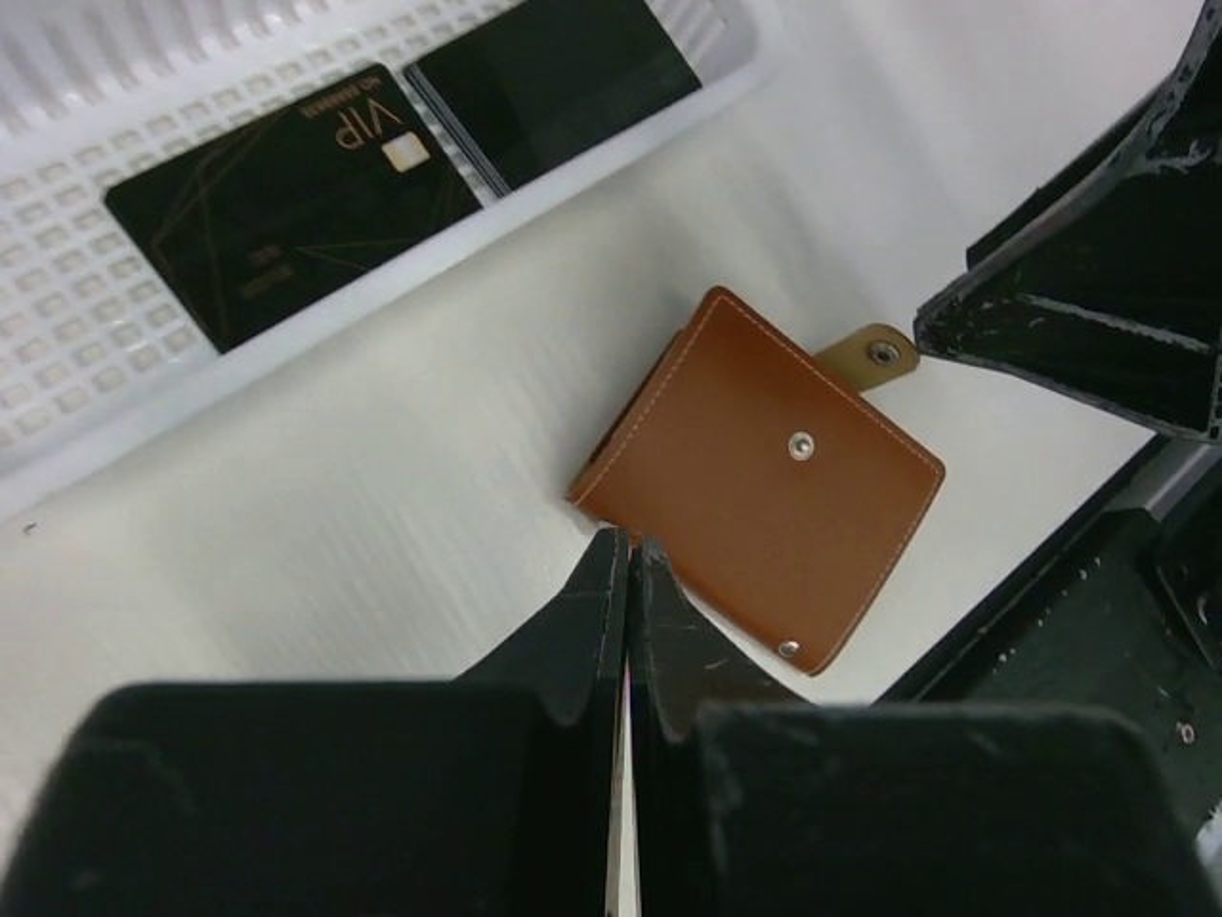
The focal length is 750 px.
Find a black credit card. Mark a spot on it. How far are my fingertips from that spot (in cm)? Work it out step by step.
Where the fingertips would meet: pixel (625, 556), depth ≈ 14.9 cm
Black credit card: pixel (291, 205), depth ≈ 20.5 cm
Ahead = object depth − fingertip depth = 20.5 − 14.9 = 5.6 cm
Right of the fingertips ≈ -9.2 cm
Down from the fingertips ≈ -8.9 cm
Total distance = √(ahead² + right² + down²) = √(5.6² + (-9.2)² + (-8.9)²) = 14.0 cm
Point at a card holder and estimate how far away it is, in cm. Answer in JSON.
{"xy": [783, 495], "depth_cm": 23.3}
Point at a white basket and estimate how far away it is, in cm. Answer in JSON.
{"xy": [111, 85], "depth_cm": 19.5}
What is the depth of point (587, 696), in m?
0.073
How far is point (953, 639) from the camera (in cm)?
27.7
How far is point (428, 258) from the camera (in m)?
0.183
